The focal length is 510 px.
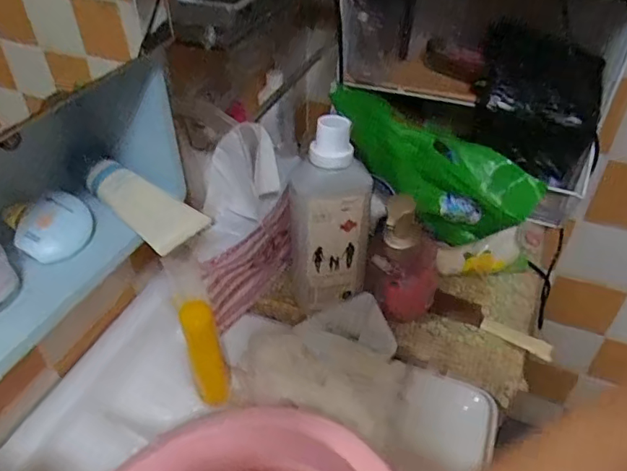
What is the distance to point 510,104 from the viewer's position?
0.776 metres

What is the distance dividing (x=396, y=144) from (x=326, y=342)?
10.69 inches

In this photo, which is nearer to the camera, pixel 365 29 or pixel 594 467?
pixel 594 467

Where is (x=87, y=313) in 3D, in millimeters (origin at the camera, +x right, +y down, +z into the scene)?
(-286, 98, 648)

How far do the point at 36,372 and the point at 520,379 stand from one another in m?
0.581

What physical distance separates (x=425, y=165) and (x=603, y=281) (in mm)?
816

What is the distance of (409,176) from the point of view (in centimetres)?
63.7

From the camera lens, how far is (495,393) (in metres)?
0.651

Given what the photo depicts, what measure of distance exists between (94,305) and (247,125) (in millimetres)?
310

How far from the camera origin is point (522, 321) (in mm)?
711

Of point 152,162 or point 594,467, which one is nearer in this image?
point 594,467

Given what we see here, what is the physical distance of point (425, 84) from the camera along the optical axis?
3.152 ft

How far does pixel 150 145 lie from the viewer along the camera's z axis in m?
0.491

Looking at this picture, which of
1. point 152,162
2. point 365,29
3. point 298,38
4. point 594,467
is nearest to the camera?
point 594,467

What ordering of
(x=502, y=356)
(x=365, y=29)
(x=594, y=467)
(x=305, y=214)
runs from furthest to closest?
(x=365, y=29) → (x=502, y=356) → (x=305, y=214) → (x=594, y=467)

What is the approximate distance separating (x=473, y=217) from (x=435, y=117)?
26.3 centimetres

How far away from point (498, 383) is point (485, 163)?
0.280m

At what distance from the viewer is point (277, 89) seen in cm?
86.7

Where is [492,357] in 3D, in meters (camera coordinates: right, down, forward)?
(0.234, 0.160, 0.670)

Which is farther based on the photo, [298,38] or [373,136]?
[298,38]

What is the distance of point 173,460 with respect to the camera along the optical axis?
20.72 inches

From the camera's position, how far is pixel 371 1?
2.791ft

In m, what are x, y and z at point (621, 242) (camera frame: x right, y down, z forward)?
(0.688, 0.015, 1.143)
